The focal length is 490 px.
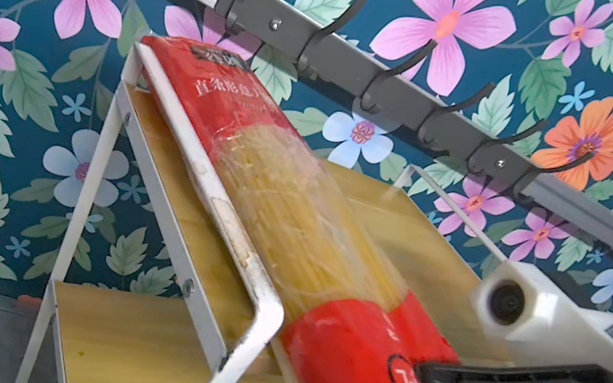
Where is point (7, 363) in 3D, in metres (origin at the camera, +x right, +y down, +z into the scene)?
(-0.317, 0.169, 0.445)

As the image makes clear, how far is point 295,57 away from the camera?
46.6 centimetres

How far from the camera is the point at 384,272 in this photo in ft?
0.771

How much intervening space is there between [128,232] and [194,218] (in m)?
0.350

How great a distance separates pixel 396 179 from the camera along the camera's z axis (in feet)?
1.997

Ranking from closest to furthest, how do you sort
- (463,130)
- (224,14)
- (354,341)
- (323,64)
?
(354,341) < (224,14) < (323,64) < (463,130)

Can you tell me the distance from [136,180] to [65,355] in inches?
9.03

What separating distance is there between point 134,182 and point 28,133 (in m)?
0.118

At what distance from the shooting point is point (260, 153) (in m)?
0.253

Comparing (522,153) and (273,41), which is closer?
(273,41)

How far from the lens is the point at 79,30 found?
1.386 ft

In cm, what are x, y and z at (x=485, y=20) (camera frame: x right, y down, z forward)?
(15.7, -14.5, 53.9)

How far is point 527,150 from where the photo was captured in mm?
641

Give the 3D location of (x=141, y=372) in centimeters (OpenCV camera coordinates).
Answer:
(-13.1, 13.4, 35.5)

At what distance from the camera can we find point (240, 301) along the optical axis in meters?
0.200

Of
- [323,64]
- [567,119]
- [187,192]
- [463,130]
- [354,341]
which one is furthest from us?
[567,119]

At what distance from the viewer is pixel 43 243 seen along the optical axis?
510 millimetres

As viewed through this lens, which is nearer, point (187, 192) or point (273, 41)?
point (187, 192)

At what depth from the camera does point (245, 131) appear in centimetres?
26.5

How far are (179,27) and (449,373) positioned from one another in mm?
371

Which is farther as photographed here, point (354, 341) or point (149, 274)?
point (149, 274)

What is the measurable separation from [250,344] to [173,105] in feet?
0.444

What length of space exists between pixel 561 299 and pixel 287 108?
32.9 cm
